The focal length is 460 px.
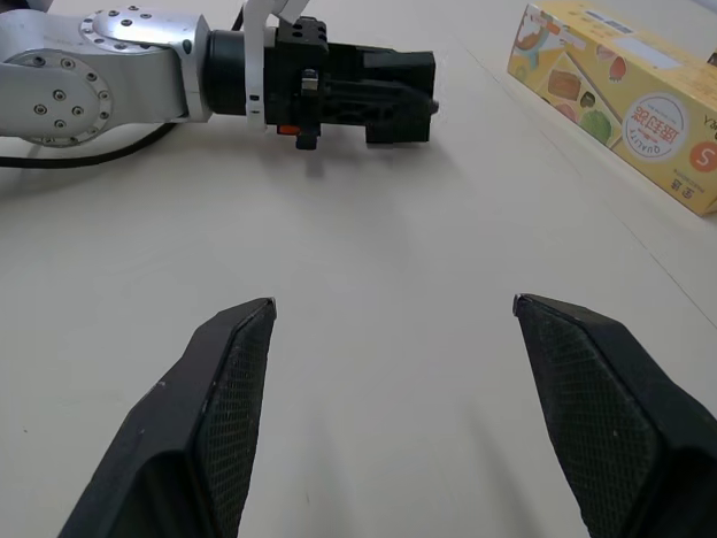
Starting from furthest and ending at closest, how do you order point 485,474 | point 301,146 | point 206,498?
point 301,146 > point 485,474 > point 206,498

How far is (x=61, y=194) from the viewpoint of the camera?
0.245 meters

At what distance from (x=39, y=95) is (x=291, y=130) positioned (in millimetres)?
126

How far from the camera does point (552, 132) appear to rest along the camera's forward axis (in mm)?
349

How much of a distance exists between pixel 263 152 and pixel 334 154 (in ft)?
0.148

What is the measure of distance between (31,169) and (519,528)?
0.304 metres

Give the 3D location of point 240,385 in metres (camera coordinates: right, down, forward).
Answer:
(-0.020, 0.019, 0.075)

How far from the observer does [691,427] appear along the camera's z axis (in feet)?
0.193

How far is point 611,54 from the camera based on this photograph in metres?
0.311

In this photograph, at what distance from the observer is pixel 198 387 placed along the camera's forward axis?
65 millimetres

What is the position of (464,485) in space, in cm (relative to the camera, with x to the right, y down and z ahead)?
(3.9, 7.9, 16.4)

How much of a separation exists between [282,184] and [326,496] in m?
0.174

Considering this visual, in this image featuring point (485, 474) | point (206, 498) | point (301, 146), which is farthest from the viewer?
point (301, 146)

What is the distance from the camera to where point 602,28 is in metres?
0.336

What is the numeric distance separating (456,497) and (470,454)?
0.017 metres

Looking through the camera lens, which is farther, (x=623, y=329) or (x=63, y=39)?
(x=63, y=39)

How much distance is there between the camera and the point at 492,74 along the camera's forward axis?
40.5 cm

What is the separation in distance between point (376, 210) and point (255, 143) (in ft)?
0.306

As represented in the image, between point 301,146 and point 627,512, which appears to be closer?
point 627,512

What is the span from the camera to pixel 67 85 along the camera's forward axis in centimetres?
21.9

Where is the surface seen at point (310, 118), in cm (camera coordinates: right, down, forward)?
(-2.7, -8.4, 25.4)

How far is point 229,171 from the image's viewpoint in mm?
271

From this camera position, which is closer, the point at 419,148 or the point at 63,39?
the point at 63,39
